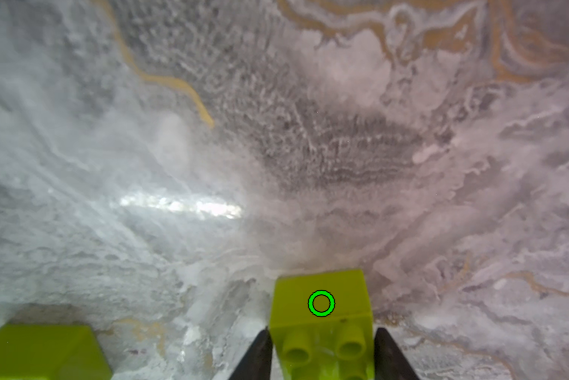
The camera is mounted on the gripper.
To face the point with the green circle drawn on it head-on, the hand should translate 0.0 inches right and 0.8 inches up.
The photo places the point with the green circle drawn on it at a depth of 3.3 inches.
